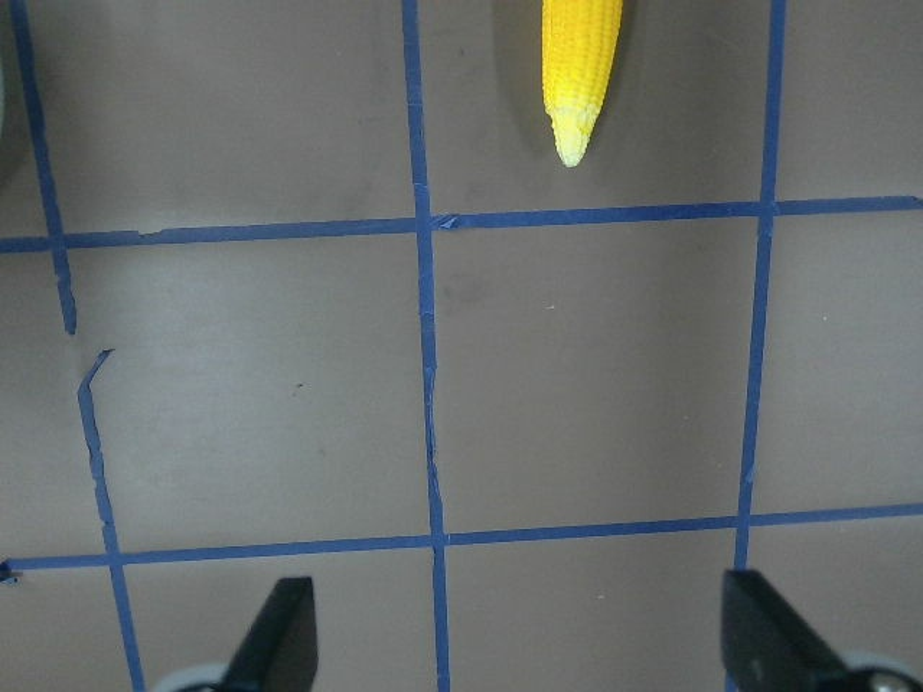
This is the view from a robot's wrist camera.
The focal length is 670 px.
Q1. sideways + vertical offset from gripper axis to the corn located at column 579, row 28
Report lengths in centimeters. Return JSON. Use signs: + is right and up.
A1. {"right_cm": 5.3, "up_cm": 22.0}

Q2. How far back from the lens is the corn, in centimeters? Return JSON.
A2. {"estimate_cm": 39.0}

